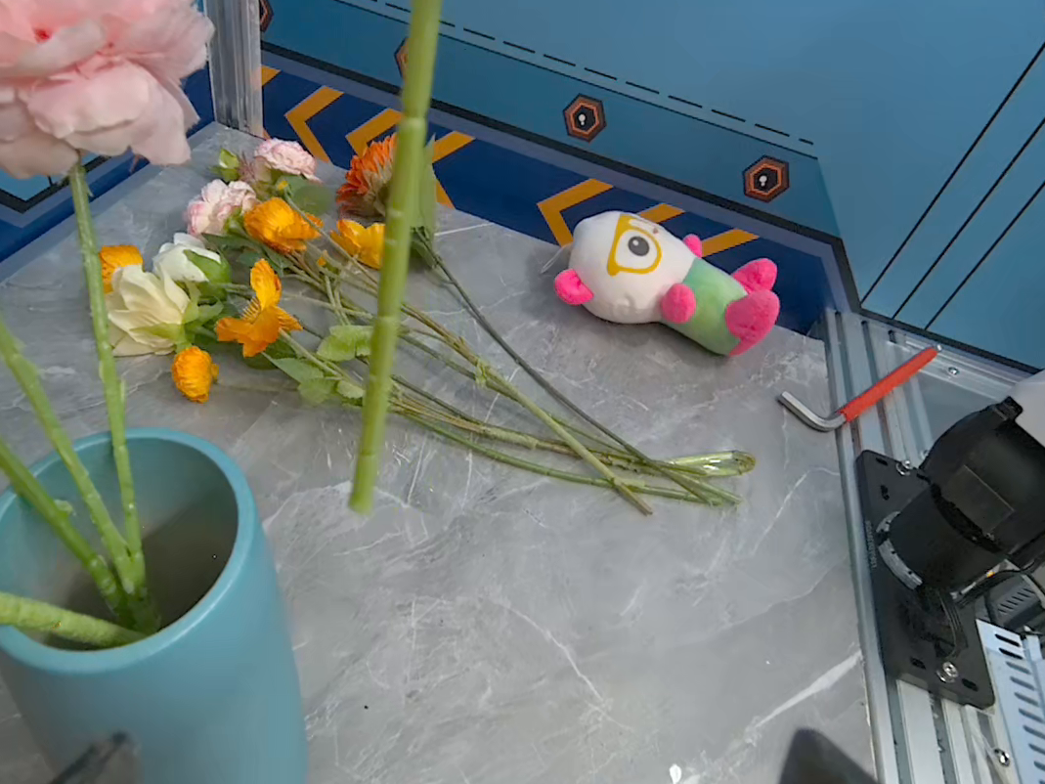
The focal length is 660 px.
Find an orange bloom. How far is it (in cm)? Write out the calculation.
Pixel: (248, 329)
Endpoints: (216, 334), (280, 294)
Size in pixels = sqrt((280 - 216)^2 + (334 - 294)^2) = 75 px
True size: about 5.3 cm
Depth = focal length * true size / size in pixels = 660 * 5.3 / 75 = 46.6 cm
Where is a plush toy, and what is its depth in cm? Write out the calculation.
Pixel: (639, 277)
Endpoints: (571, 250), (775, 318)
Size in pixels = sqrt((775 - 571)^2 + (318 - 250)^2) = 215 px
True size: about 18.9 cm
Depth = focal length * true size / size in pixels = 660 * 18.9 / 215 = 58.0 cm
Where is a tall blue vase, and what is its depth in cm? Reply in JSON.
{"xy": [196, 688], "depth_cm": 18.2}
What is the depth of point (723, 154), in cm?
67.9
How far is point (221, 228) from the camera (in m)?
0.578
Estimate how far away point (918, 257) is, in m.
0.677
